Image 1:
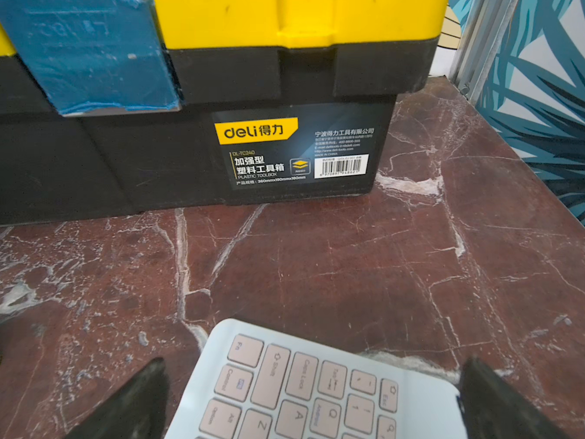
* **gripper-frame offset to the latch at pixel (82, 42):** left: 0.11 m / up: 0.09 m / forward: 0.09 m
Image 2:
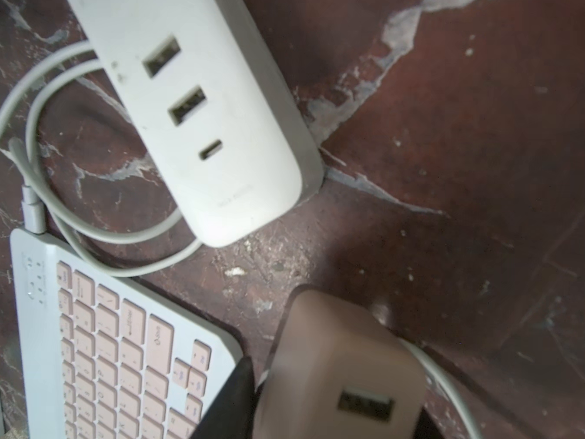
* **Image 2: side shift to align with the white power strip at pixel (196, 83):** left: 0.03 m
